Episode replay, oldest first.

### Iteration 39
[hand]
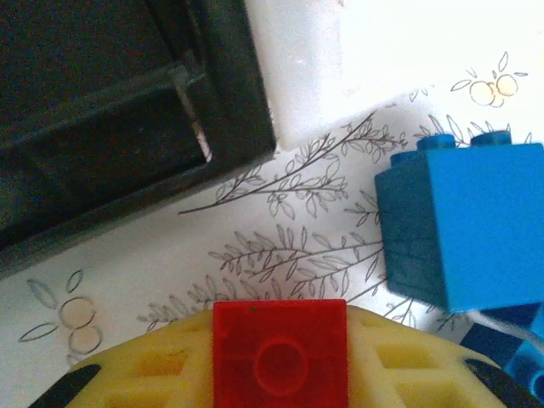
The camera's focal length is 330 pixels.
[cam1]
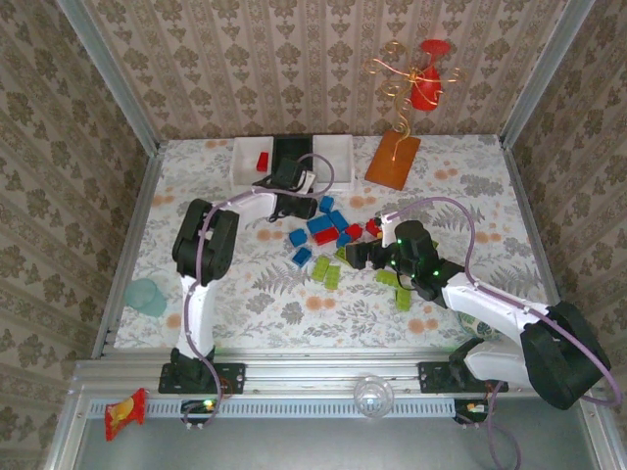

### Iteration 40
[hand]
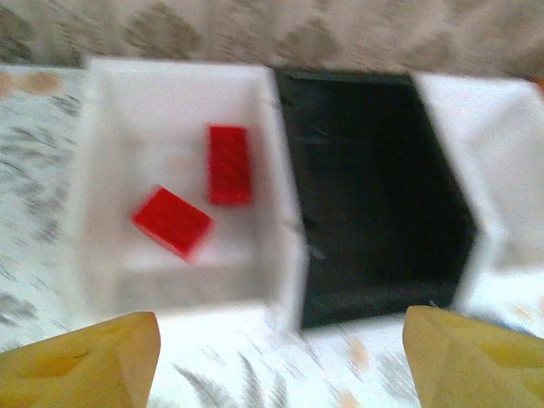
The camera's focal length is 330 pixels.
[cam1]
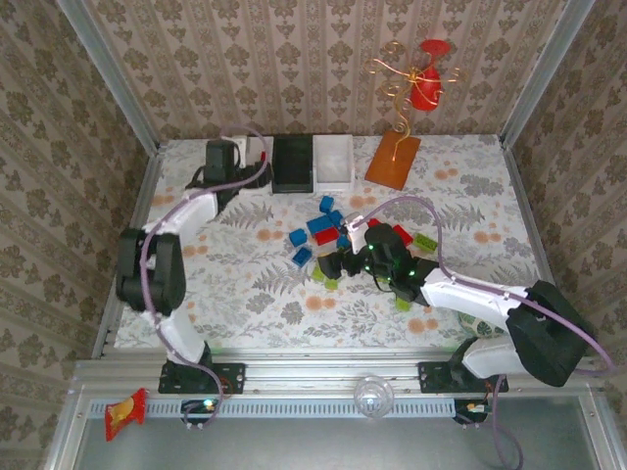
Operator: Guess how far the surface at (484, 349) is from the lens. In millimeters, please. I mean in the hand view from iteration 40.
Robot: 69mm
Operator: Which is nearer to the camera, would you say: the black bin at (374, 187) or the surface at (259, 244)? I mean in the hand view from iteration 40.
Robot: The surface at (259, 244)
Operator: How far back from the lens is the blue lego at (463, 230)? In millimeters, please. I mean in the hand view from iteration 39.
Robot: 77mm
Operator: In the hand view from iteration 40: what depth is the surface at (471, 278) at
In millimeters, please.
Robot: 218mm
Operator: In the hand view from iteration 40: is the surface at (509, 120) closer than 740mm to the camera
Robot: Yes
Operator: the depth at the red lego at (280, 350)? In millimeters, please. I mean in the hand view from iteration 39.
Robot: 71mm
